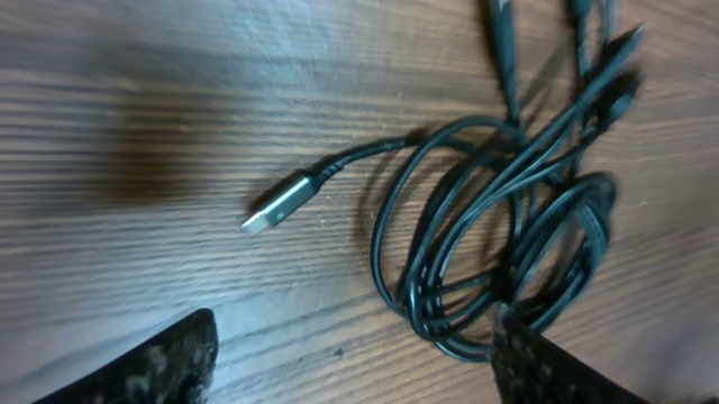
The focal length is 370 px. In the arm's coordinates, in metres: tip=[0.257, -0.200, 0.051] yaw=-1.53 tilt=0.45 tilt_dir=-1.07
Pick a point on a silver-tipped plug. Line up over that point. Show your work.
Silver-tipped plug: at (298, 189)
Where the gripper would land: (297, 248)
Offset right in the picture: about 0.000 m
Offset up in the picture: about 0.025 m
Picture right, in the arm's axes = (cos(yaw), sin(yaw)) = (cos(-1.53), sin(-1.53)) = (0.041, -0.999)
Picture up, in the arm's axes = (-sin(yaw), cos(yaw)) = (0.999, 0.041)
Move = offset right * picture right + offset up * picture up = 0.000 * (0.041, -0.999) + 0.025 * (0.999, 0.041) = (0.025, 0.001) m
Goal = tip + move = (0.257, -0.200) + (0.025, 0.001) = (0.282, -0.199) m
Length of the move = sqrt(0.025^2 + 0.001^2) = 0.025 m
Lined up before the move (within 0.02 m)? 0.025 >= 0.02, so no
